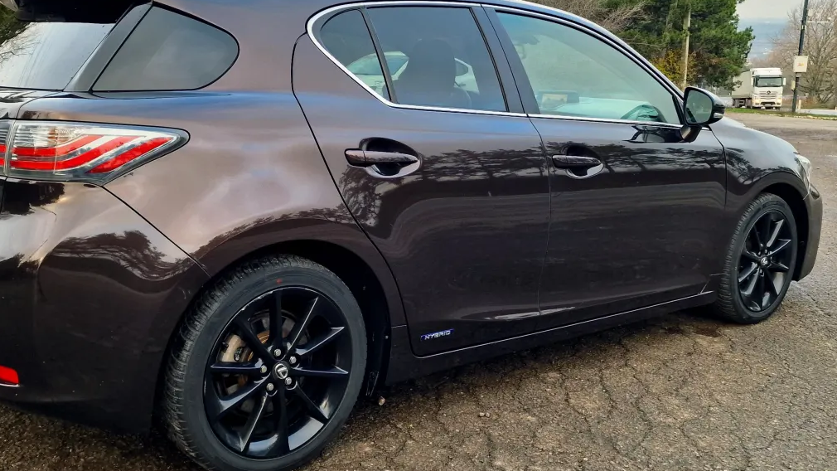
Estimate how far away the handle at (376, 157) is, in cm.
227.1
